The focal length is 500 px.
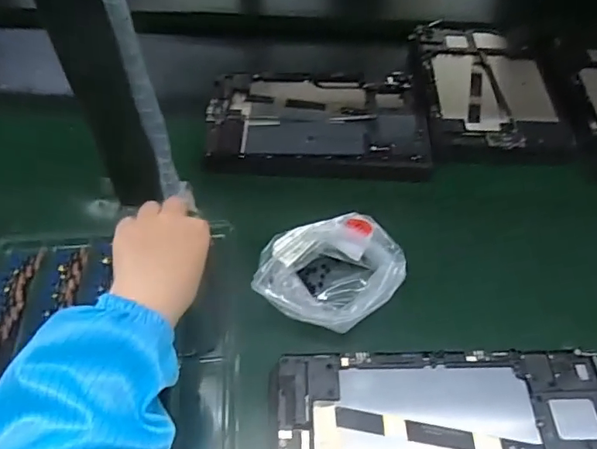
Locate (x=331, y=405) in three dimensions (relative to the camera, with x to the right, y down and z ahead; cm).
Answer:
(2.3, 13.0, 35.5)

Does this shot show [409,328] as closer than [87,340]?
No

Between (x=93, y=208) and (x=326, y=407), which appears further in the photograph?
(x=93, y=208)

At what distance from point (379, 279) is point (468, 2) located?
1.156 meters

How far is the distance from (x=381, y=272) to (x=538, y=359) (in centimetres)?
13.5

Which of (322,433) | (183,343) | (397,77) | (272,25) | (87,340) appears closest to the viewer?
(87,340)

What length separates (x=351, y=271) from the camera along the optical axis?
0.457 metres

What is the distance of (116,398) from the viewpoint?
0.303m

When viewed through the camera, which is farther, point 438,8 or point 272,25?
point 438,8

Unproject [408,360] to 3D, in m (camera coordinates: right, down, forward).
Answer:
(0.083, 0.103, 0.377)

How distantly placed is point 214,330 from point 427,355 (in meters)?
0.180

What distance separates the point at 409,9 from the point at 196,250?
1227mm

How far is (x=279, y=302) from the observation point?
0.387 m

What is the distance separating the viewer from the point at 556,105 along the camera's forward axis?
577 millimetres

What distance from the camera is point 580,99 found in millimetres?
575

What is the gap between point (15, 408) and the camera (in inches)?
11.21

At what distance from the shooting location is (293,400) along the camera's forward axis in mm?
358

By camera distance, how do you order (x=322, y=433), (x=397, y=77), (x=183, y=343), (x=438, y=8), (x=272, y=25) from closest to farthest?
(x=322, y=433)
(x=183, y=343)
(x=397, y=77)
(x=272, y=25)
(x=438, y=8)

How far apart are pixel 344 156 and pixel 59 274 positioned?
298 mm

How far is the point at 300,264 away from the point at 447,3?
45.99 inches

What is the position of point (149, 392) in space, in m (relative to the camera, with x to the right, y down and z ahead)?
(-0.090, 0.102, 0.303)

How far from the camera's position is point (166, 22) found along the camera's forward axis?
3.174 feet

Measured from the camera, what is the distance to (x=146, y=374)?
304mm
